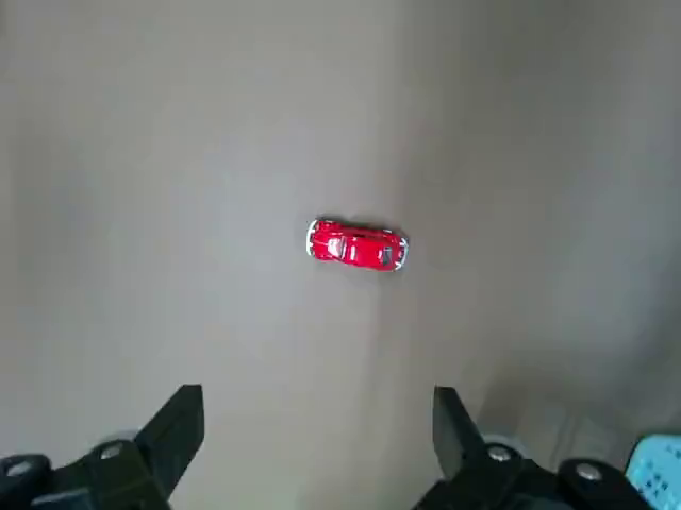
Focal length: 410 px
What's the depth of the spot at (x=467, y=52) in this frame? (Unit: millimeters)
427 millimeters.
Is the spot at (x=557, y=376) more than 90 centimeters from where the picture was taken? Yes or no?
No.
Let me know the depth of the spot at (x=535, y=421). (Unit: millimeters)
551 millimeters.
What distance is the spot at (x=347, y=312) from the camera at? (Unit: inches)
20.4 inches.
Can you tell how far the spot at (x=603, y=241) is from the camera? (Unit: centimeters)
47.8 centimeters.
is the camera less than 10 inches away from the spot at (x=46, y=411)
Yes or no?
No.
